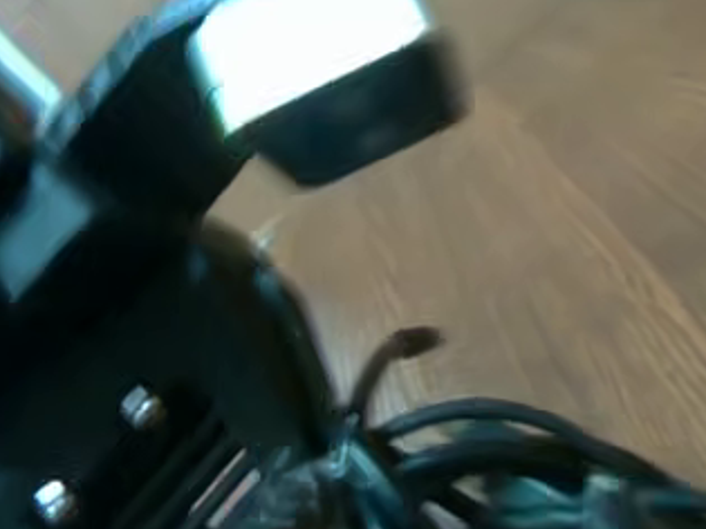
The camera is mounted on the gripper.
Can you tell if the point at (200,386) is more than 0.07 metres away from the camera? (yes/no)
Yes.
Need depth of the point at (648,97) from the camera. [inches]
It's about 21.1 inches away.
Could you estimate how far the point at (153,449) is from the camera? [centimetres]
Close to 13.4 centimetres.
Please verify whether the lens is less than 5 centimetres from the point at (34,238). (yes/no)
No.
